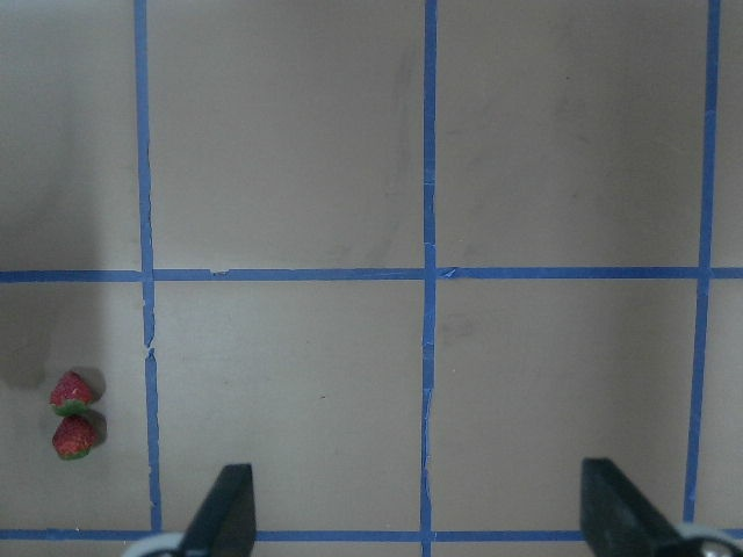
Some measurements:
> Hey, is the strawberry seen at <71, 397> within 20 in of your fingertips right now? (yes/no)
yes
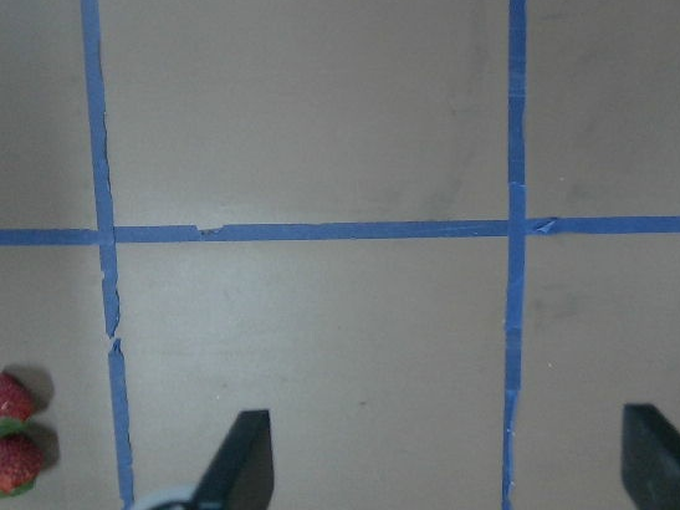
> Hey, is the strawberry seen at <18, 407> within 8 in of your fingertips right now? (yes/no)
no
